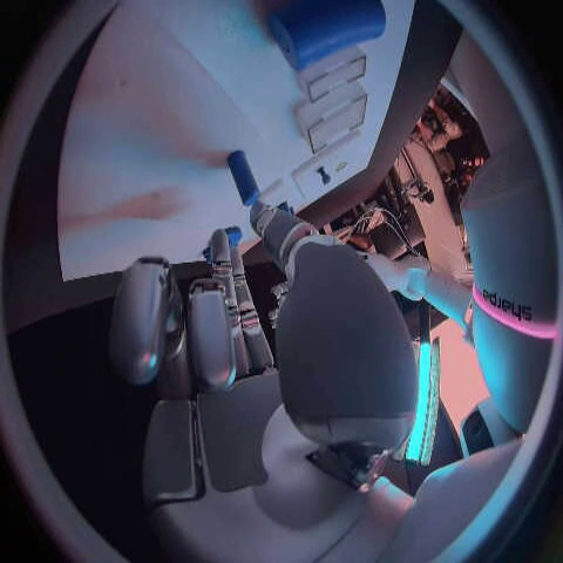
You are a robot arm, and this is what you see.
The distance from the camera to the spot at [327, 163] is 0.21 m.
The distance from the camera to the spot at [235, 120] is 0.10 m.
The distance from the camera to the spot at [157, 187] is 0.10 m.
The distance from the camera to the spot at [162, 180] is 0.10 m.
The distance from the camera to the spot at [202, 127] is 0.08 m.
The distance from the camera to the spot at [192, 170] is 0.11 m.
